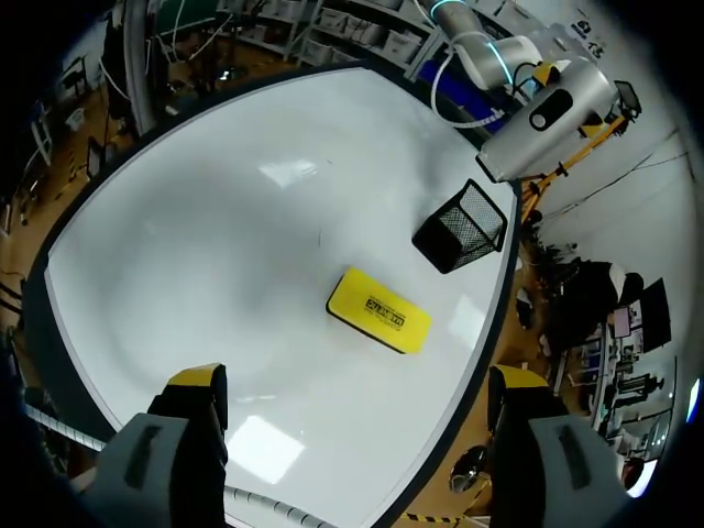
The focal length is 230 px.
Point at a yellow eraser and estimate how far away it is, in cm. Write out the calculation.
Location: (363, 303)
Edges: (368, 335), (393, 293)
Size in the image = sqrt((393 - 368)^2 + (335 - 293)^2) = 49 px
Actual size ≈ 4.9 cm
Depth = focal length * actual size / size in the image = 230 * 4.9 / 49 = 23.0 cm
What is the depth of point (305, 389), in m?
0.201
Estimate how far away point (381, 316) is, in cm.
22.2
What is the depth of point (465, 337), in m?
0.291
